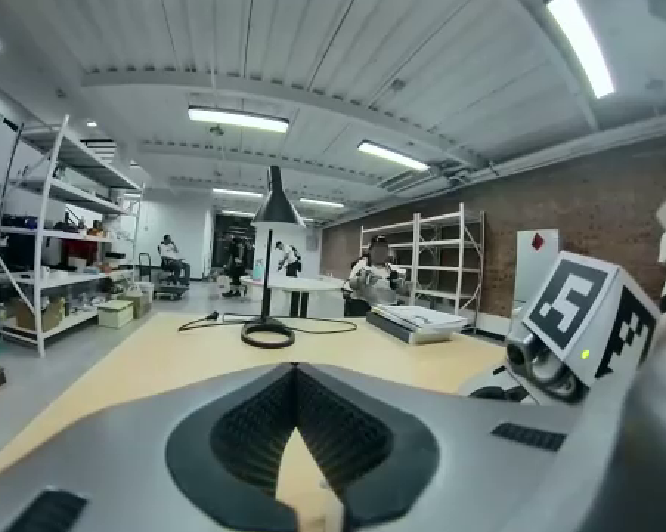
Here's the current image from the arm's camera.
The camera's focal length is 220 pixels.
Quick check: how far is the spot at (112, 191) from the spot at (108, 181) in meters? Return JSON. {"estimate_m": 0.44}
Quick check: how far is the spot at (428, 197) from the spot at (346, 337) in meters? Return JSON. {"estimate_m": 4.69}
Quick check: how far is the spot at (483, 287) from the spot at (294, 104) in meters? Return JSON. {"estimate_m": 3.92}
Where along the depth axis is the spot at (483, 287), counting from the camera in meters? Return JSON. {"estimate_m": 3.54}
Quick one: depth of the spot at (294, 104) in meters? Return JSON. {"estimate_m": 2.13}
Which is the closer of the two, the spot at (112, 191) or the spot at (428, 197)? Return JSON. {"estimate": "spot at (112, 191)"}
